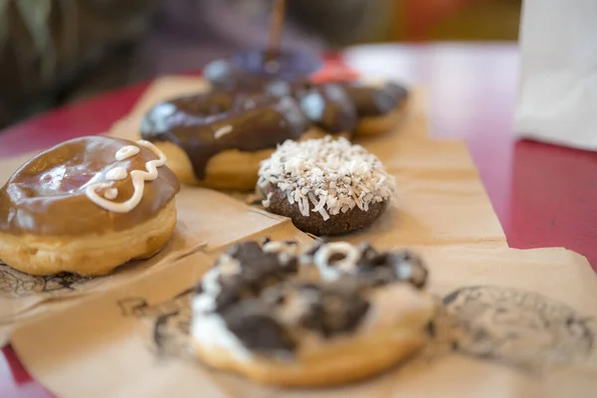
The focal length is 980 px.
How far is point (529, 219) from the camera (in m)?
0.548
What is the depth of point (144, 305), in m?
0.463
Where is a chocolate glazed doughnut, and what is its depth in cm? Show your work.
Location: (223, 134)
Edges: (145, 138), (308, 126)
Span in pixels = √((308 − 145)² + (138 − 126)²) = 163 px
True span ≈ 9.8 cm
Depth = focal length × true span ÷ span in pixels = 980 × 9.8 ÷ 163 = 58.9 cm
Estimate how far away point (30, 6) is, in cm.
76.8
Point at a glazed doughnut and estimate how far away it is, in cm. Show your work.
Location: (305, 317)
Edges: (192, 315), (431, 317)
Span in pixels = √((431 − 192)² + (317 − 315)²) = 239 px
True span ≈ 10.0 cm
Depth = focal length × true span ÷ span in pixels = 980 × 10.0 ÷ 239 = 41.0 cm
